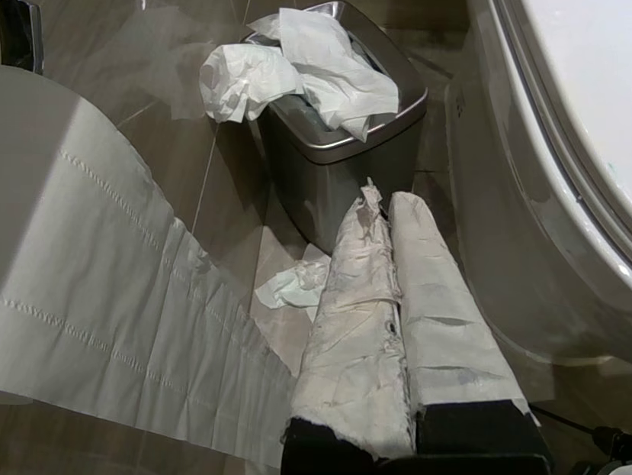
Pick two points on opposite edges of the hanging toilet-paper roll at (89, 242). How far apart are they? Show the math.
Physical span ≈ 10.1 cm
Endpoints: (50, 404), (117, 129)
Span in the image = √((117 - 50)² + (404 - 129)²) = 283 px
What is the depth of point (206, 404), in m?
0.308
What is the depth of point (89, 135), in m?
0.179
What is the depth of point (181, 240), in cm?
26.0
